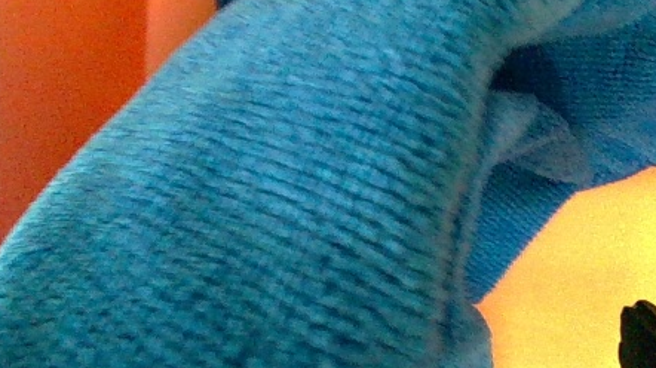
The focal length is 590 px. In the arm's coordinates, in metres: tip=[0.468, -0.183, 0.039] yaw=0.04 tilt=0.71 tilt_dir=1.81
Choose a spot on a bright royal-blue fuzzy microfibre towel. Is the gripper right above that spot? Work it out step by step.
Bright royal-blue fuzzy microfibre towel: pixel (288, 267)
Going straight down, the gripper lands at: (390, 301)
Gap right in the picture ≈ -0.005 m
Gap up in the picture ≈ 0.007 m
Picture right, in the arm's axes = (cos(yaw), sin(yaw)) = (cos(0.04), sin(0.04)) = (0.999, 0.040)
Picture up, in the arm's axes = (-sin(yaw), cos(yaw)) = (-0.040, 0.999)
Move = gap right × picture right + gap up × picture up = -0.005 × (0.999, 0.040) + 0.007 × (-0.040, 0.999) = (-0.005, 0.007) m
Target = tip + move = (0.468, -0.183) + (-0.005, 0.007) = (0.463, -0.176) m
Distance to move = √((-0.005)² + 0.007²) = 0.009 m
Lined up (within 0.02 m)? 0.009 < 0.02, so yes
